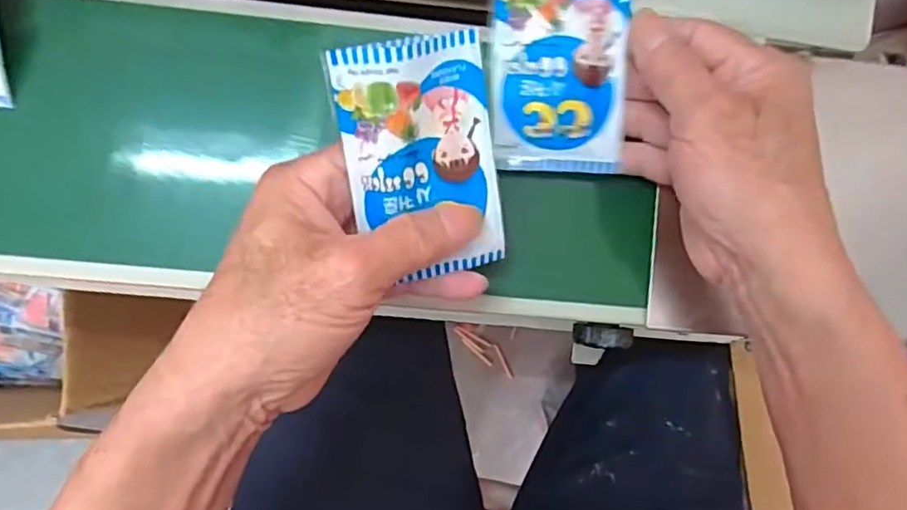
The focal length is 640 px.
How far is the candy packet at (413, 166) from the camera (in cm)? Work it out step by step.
Edge pixels: (399, 39), (439, 276)
Actual span ≈ 10.1 cm
Span in pixels = √((439 - 399)² + (276 - 39)²) = 240 px
Depth = focal length × actual span / span in pixels = 640 × 10.1 / 240 = 26.9 cm
